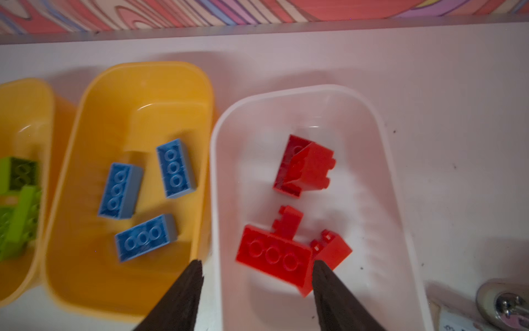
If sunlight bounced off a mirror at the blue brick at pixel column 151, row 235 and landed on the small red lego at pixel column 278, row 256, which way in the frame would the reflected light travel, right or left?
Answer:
Right
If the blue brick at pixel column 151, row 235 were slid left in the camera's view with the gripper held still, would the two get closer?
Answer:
No
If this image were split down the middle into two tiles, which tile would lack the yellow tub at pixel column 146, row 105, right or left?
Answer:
Right
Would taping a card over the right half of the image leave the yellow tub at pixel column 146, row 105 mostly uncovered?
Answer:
Yes
